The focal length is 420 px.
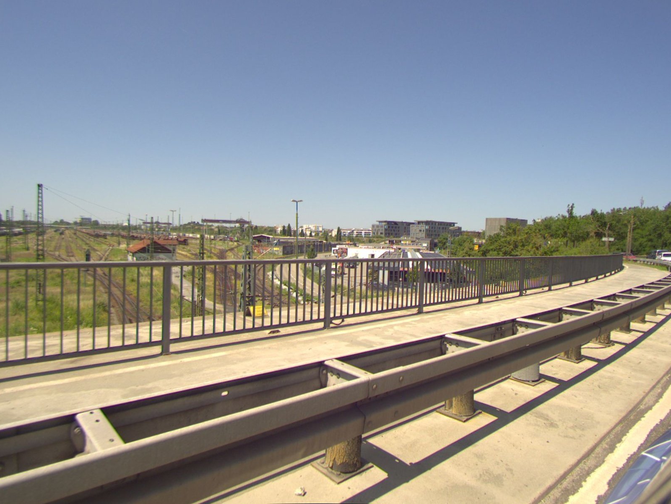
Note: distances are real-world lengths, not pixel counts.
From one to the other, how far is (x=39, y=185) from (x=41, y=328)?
1840 cm

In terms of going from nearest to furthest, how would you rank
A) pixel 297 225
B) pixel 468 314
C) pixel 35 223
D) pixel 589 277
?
pixel 468 314, pixel 589 277, pixel 297 225, pixel 35 223

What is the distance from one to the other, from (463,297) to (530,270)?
2.75 metres

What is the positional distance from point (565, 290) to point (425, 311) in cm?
698

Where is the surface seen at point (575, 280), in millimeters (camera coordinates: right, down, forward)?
(8697, 1005, 15456)

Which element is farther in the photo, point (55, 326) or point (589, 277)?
point (55, 326)

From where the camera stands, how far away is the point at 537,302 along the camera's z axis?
964cm

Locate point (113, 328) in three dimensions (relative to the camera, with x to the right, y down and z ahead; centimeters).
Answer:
(-2003, 662, 3701)

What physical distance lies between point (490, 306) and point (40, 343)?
112 feet

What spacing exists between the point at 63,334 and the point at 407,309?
37.0 meters

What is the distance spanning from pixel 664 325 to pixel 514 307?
2.45 meters

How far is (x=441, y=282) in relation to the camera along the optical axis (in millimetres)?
8173

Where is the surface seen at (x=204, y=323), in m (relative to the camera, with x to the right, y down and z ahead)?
(-13.04, 6.80, 41.00)

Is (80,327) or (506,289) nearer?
(506,289)

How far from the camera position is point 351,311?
7.47 meters

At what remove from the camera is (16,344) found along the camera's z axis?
3134 cm

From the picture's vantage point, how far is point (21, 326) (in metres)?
37.1

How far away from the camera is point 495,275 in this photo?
32.2 feet

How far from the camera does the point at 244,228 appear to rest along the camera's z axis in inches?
2421

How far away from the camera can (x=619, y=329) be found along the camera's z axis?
23.1 ft

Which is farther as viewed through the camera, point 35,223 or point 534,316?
point 35,223

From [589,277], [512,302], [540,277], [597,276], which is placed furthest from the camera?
[597,276]

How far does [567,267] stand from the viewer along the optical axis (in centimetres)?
1383
